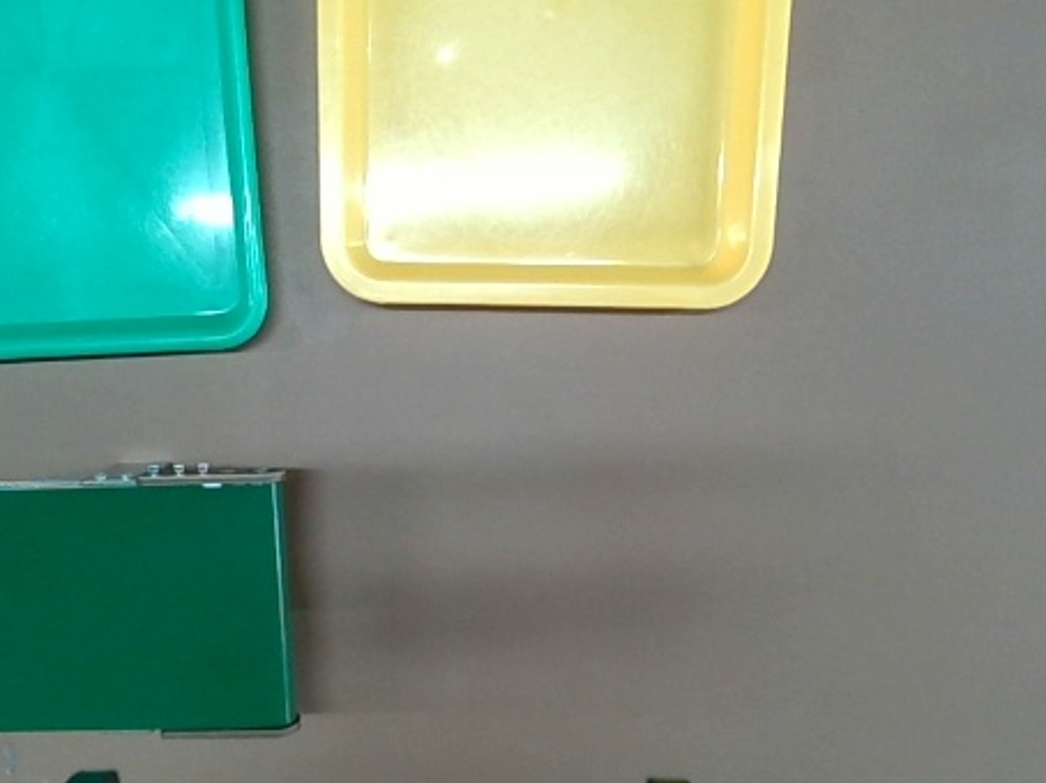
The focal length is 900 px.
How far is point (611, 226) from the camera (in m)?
0.542
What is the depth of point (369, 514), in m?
0.575
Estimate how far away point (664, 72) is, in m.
0.524
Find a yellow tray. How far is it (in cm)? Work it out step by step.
Position in the image: (554, 90)
Endpoints: (321, 113), (779, 113)
Span in the image = 779 - 321 = 458 px
True span ~ 26.5 cm
Distance = focal length * true span / span in the image = 900 * 26.5 / 458 = 52.1 cm
